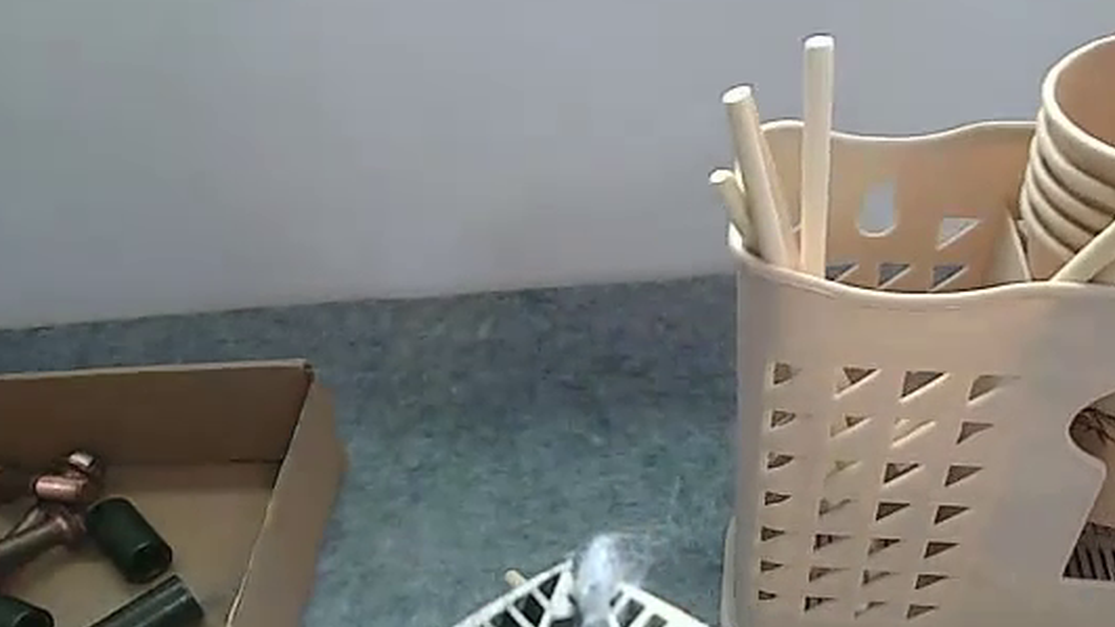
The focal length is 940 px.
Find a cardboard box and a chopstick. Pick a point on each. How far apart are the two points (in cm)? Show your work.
Cardboard box: at (227, 453), depth ≈ 39.2 cm
Chopstick: at (747, 135), depth ≈ 19.5 cm
Difference across the image ≈ 20.1 cm
Depth difference = 39.2 − 19.5 = 19.7 cm
Total distance = √(difference across the image² + depth difference²) = √(20.1² + 19.7²) = 28.1 cm
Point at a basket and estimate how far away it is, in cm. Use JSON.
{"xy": [914, 485], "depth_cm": 25.1}
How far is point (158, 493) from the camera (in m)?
0.388
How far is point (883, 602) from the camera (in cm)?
29.2
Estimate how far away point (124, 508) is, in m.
0.362
